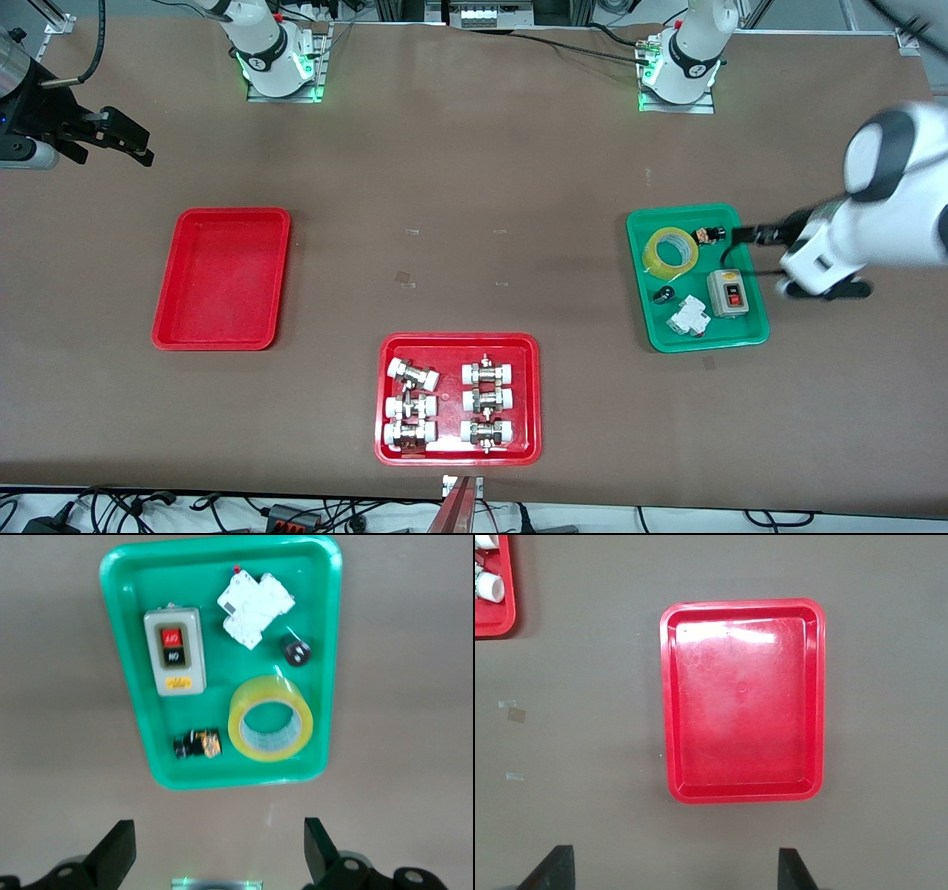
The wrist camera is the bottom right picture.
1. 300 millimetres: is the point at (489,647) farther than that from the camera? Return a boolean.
true
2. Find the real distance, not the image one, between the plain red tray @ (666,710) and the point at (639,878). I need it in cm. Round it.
Roughly 33 centimetres in a straight line.
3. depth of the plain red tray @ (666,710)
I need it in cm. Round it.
Depth: 57 centimetres.
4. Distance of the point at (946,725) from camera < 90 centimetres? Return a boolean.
true
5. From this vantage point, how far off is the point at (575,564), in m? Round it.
0.58 metres from the camera.
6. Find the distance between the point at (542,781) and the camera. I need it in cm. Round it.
Around 62 centimetres.
